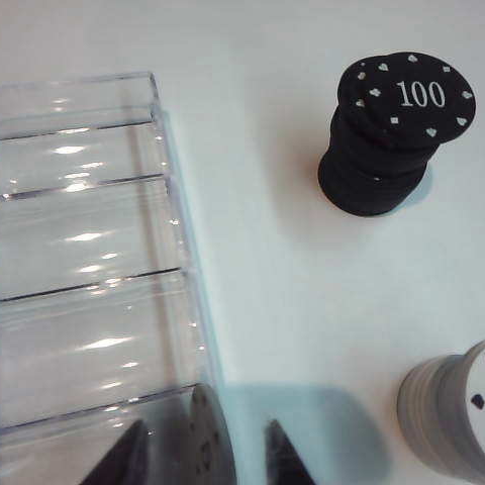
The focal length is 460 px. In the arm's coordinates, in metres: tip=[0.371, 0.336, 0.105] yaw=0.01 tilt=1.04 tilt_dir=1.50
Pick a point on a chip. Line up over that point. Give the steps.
Chip: pixel (209, 445)
Where the gripper would land: (201, 433)
Offset right in the picture ≈ 0.003 m
Offset up in the picture ≈ -0.003 m
Picture right, in the arm's axes = (cos(yaw), sin(yaw)) = (cos(0.01), sin(0.01)) = (1.000, 0.010)
Picture up, in the arm's axes = (-sin(yaw), cos(yaw)) = (-0.010, 1.000)
Move = offset right * picture right + offset up * picture up = 0.003 * (1.000, 0.010) + (-0.003) * (-0.010, 1.000) = (0.003, -0.003) m
Target = tip + move = (0.371, 0.336) + (0.003, -0.003) = (0.374, 0.333) m
Distance to move = sqrt(0.003^2 + (-0.003)^2) = 0.004 m
Already lined up (within 0.02 m)? 0.004 < 0.02, so yes
